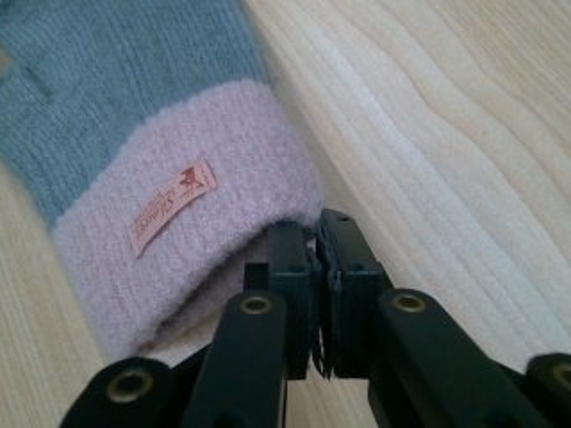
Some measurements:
<question>At what distance from the camera does the surface at x=372, y=352 appear?</question>
<answer>3.0 inches</answer>
<question>Compare the surface at x=454, y=59 with the surface at x=488, y=332: which one is closer to the camera?</question>
<answer>The surface at x=488, y=332</answer>
<question>Camera-wise, the surface at x=297, y=318 or the surface at x=470, y=197, which is closer?</question>
<answer>The surface at x=297, y=318</answer>
<question>Estimate how far from the lens the surface at x=455, y=177 is.</question>
<answer>5.9 inches</answer>
<question>How far back from the lens is the surface at x=450, y=166?</question>
<answer>5.9 inches</answer>
<question>Estimate the real-world distance between the surface at x=454, y=59 and the surface at x=297, y=318.</question>
<answer>5.5 inches</answer>
